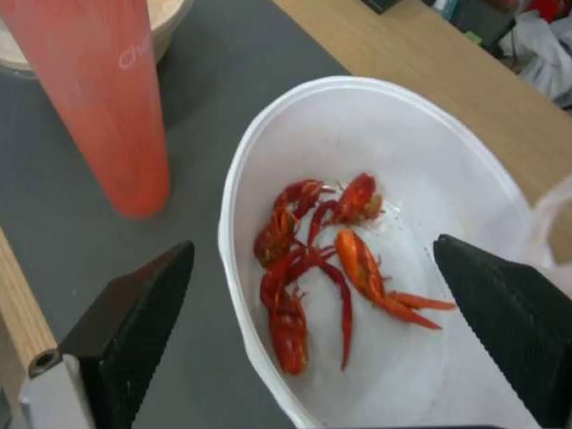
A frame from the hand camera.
Question: depth from camera for the spot at (296, 199)
Measure in millimetres. Leave out the unit.
Answer: 302

Question: How far does the spot at (229, 35) lie from the point of view of this shot in millimetres? Leave out the unit.
Answer: 421

Question: Quick one: depth of the spot at (392, 158) in millimetres? Leave out the unit.
Answer: 301

Question: As seen in the photo, which lies farther from the camera: the spot at (137, 337) or the spot at (350, 120)?
Answer: spot at (350, 120)

Question: What is the direct line distance between the spot at (350, 120) and the spot at (137, 337) in millimetres? Leave out the unit.
Answer: 245

Question: How far away does the spot at (533, 344) sit from the point where this was shot in millimetres? Leave out the unit.
Answer: 77

Question: What's the distance between the spot at (533, 344) and the spot at (392, 158) in millimetres? Leave out the unit.
Answer: 239

